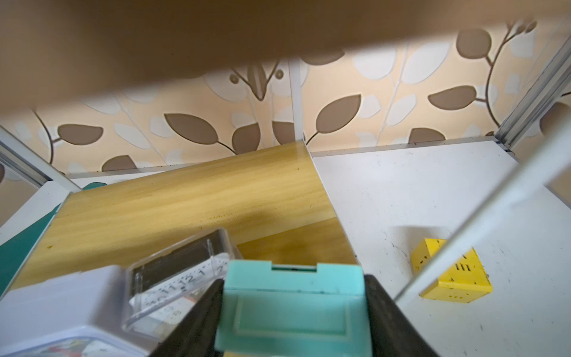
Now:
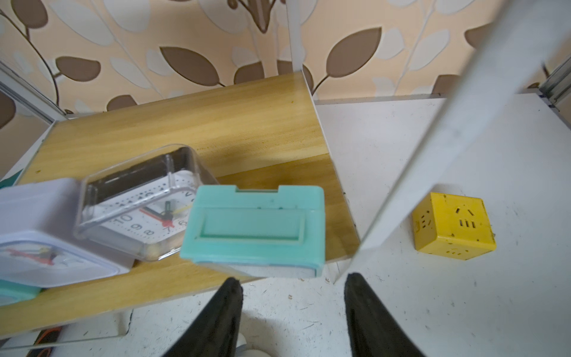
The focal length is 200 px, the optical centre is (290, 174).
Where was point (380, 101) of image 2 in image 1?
[365, 152]
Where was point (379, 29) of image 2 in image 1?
[359, 95]
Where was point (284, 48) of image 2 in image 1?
[279, 111]
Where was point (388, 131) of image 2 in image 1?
[376, 180]
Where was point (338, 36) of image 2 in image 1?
[325, 102]
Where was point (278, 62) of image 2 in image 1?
[273, 122]
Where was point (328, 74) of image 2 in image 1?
[318, 131]
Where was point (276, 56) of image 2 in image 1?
[271, 118]
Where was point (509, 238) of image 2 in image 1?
[501, 276]
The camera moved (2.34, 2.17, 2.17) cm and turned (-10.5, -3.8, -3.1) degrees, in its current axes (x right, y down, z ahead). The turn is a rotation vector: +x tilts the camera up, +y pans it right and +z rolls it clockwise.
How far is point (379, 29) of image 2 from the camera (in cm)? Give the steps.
In image 1: (359, 95)
Lens distortion: small, but non-square pixels can throw off triangulation
Depth by eye ≈ 35.4 cm
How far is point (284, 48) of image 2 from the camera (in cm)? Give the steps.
In image 1: (279, 111)
Lens distortion: small, but non-square pixels can throw off triangulation
Depth by eye ≈ 38.2 cm
